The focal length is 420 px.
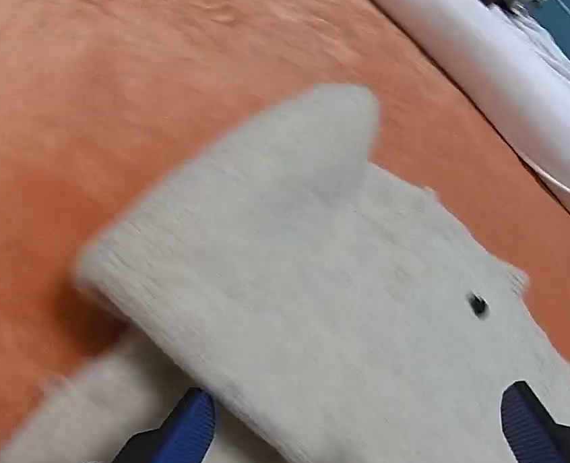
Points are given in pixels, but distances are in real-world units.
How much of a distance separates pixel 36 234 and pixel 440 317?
8.78 inches

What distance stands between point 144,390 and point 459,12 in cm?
71.8

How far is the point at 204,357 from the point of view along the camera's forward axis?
0.13m

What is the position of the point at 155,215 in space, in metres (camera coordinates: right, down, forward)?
(-0.046, -0.006, 0.143)

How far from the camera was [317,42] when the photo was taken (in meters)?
0.39

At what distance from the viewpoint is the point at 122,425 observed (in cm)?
11.8

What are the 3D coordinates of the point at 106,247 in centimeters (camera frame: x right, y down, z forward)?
(-5.9, 0.4, 12.9)

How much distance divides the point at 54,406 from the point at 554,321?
45.7cm

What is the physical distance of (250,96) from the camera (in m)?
0.27

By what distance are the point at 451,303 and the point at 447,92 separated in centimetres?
43.9

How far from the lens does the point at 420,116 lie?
44.3cm

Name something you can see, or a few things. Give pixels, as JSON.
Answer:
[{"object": "folded-over sleeve", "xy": [256, 254]}]

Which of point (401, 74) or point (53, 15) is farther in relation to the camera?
point (401, 74)

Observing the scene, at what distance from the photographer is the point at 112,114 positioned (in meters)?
0.20

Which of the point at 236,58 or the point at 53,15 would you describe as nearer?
the point at 53,15

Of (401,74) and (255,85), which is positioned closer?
(255,85)

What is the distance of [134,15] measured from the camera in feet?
0.83

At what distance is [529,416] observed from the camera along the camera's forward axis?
0.266 ft
